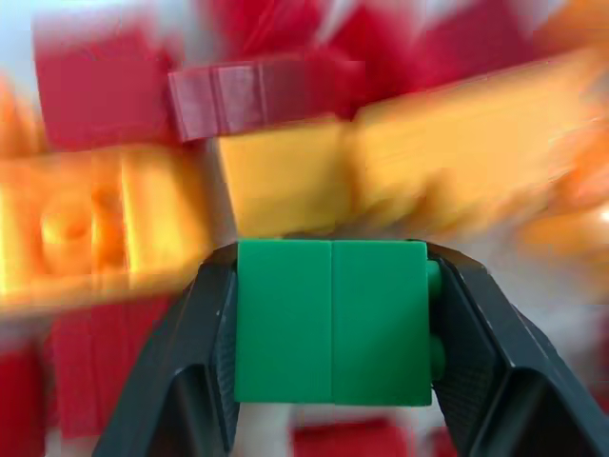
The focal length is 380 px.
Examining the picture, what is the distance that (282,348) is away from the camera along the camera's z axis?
77 mm

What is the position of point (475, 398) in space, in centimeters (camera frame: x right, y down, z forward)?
(3.0, 2.9, 6.5)

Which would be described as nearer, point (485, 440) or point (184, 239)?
point (485, 440)

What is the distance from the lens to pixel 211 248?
0.098 meters

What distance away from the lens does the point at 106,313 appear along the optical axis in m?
0.093

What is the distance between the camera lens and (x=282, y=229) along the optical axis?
95 millimetres

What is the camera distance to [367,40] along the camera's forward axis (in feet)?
0.331

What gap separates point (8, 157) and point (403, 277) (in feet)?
0.324

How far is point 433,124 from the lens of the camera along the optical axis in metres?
0.086

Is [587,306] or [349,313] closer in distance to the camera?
[349,313]

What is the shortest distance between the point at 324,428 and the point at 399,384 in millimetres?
42

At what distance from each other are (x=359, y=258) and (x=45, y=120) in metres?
0.082

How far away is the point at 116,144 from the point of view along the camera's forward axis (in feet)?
0.309

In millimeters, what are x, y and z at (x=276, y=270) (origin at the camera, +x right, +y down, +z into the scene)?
(-6, 9, 80)

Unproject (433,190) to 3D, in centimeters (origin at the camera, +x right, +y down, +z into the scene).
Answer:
(3.0, -0.9, 8.7)

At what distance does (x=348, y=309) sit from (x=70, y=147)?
77 mm

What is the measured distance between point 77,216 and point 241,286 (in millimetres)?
49

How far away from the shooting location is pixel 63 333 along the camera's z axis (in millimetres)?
92

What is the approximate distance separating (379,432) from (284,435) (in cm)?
2.7

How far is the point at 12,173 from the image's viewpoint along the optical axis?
91 millimetres

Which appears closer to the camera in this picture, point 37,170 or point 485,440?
point 485,440
